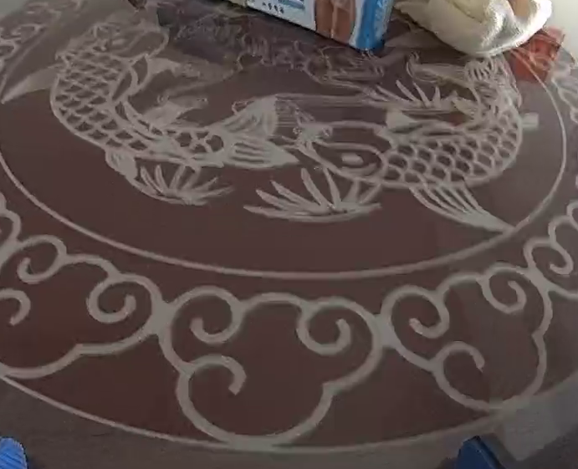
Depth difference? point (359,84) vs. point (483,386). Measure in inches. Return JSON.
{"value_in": 3.4}
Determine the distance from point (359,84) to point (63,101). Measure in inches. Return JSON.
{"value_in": 4.8}
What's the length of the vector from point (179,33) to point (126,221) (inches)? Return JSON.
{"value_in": 4.9}
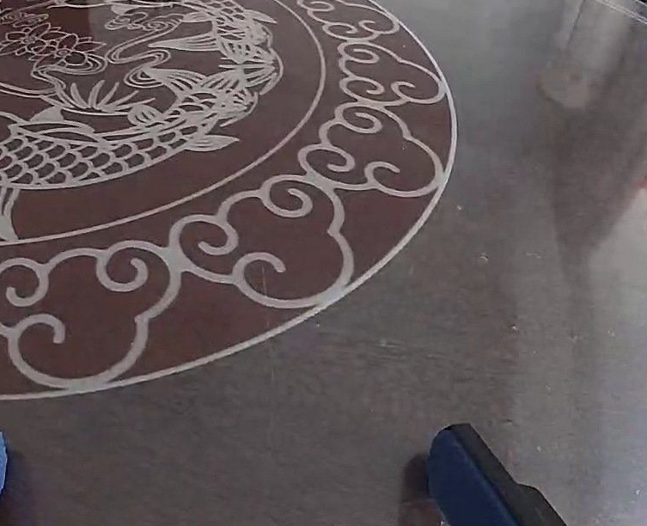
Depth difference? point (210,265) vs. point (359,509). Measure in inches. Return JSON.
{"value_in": 1.3}
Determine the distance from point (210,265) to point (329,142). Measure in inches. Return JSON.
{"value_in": 2.7}
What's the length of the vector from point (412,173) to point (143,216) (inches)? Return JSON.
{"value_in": 3.7}
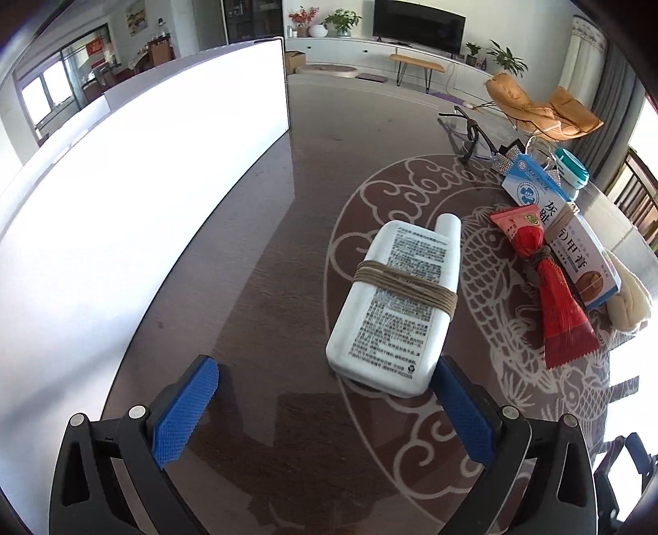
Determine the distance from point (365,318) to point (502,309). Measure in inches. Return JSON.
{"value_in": 3.7}
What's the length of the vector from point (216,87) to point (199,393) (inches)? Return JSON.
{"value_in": 6.6}
